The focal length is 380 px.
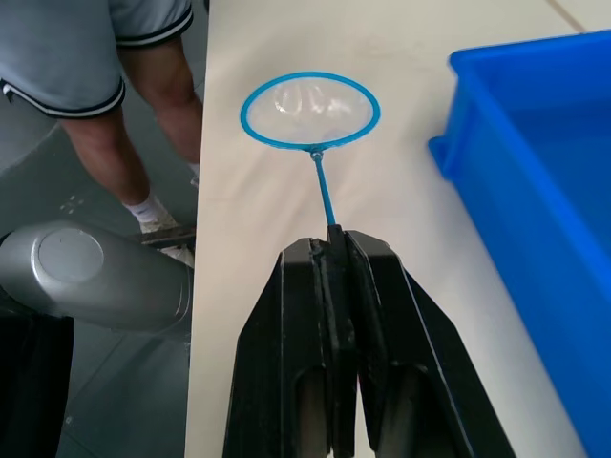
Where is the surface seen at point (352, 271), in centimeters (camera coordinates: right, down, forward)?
(1.0, 0.9, 7.6)

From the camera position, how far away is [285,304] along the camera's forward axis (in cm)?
6.5

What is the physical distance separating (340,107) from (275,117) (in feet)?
0.125

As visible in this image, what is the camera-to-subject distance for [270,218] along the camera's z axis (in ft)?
0.884

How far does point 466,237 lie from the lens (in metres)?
0.245

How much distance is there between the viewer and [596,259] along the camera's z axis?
0.150 meters

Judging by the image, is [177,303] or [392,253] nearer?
[392,253]

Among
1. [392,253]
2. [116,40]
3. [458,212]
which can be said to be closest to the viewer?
[392,253]

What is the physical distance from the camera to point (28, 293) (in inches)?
12.46

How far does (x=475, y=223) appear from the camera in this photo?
0.814 feet

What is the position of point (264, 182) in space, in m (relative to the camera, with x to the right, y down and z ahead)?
(-0.031, -0.034, 0.290)

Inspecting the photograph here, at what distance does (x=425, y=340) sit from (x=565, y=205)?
146 mm

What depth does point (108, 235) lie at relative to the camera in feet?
1.204

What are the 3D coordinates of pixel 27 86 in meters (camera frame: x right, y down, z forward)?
(-0.421, -0.211, 0.558)

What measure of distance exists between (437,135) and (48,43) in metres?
0.527

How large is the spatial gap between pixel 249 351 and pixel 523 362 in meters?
0.198

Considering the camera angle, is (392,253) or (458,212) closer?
(392,253)

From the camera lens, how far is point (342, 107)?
0.216 meters

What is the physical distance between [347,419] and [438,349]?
0.82 inches

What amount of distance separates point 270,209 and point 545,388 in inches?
7.79

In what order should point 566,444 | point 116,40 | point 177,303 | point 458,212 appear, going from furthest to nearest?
point 116,40 > point 177,303 > point 458,212 > point 566,444

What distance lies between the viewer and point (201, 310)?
23.3 cm
